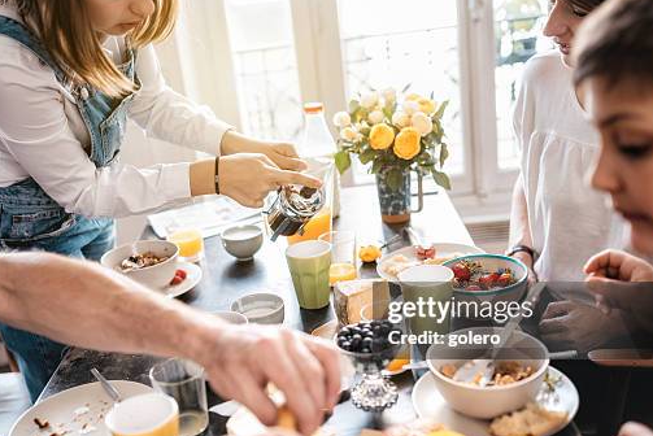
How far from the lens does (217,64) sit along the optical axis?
2.74 metres

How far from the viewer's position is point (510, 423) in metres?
0.97

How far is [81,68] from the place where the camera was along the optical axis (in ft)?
4.93

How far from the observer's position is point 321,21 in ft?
8.89

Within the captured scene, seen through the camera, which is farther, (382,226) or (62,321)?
(382,226)

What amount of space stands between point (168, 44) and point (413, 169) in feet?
3.86

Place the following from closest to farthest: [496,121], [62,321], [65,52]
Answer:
[62,321] → [65,52] → [496,121]

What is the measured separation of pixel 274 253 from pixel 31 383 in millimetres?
669

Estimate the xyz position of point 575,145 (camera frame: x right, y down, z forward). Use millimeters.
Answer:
(579, -167, 1654)

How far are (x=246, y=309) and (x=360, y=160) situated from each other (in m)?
0.57

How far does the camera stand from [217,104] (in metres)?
2.80

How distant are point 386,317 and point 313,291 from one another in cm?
20

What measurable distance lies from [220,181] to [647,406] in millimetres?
1013

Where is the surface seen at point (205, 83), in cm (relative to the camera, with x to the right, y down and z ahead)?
(-48, -53, 276)

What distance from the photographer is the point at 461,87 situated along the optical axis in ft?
9.19

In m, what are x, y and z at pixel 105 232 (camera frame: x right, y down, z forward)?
(-0.60, 0.04, 1.89)

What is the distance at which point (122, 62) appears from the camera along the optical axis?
1.81 m

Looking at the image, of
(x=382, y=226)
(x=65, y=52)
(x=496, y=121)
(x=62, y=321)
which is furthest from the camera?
(x=496, y=121)

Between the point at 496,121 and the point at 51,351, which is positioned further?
the point at 496,121

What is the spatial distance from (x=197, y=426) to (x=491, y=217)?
2.07 m

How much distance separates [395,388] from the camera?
1099mm

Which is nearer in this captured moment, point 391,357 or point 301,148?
point 391,357

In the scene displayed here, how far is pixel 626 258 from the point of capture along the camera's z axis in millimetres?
1365
